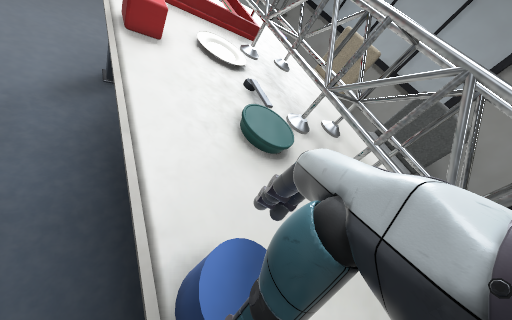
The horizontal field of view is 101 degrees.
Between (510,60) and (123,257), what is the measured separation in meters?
2.949

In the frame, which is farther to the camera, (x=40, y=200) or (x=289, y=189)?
(x=40, y=200)

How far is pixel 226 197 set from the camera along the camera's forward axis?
0.376 meters

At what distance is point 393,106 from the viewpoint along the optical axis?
2386 mm

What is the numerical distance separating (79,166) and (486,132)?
9.697 feet

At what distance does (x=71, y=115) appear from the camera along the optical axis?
44.36 inches

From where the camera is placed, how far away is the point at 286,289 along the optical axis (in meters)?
0.096

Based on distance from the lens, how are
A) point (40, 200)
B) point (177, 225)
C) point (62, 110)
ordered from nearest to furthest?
point (177, 225) → point (40, 200) → point (62, 110)

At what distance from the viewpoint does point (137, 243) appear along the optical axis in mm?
258

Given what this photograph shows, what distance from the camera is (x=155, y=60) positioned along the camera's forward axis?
526 millimetres

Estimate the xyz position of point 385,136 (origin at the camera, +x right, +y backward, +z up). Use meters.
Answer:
(0.305, -0.502, 0.055)

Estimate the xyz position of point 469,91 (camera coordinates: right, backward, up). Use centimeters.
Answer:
(39.5, -39.4, 12.7)

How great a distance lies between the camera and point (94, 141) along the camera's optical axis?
110.2 centimetres

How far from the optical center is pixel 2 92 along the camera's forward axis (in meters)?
1.020

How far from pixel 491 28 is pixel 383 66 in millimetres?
821

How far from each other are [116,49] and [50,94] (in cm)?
104.7

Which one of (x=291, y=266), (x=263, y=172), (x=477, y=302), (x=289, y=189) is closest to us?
(x=477, y=302)

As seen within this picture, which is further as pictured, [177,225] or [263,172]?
[263,172]

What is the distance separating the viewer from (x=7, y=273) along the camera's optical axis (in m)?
0.680

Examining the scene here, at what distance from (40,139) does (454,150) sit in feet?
4.874

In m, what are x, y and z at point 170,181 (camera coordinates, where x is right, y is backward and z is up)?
(-0.136, -0.339, -0.034)

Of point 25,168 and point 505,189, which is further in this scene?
point 25,168

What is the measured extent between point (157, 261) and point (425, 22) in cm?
300.1
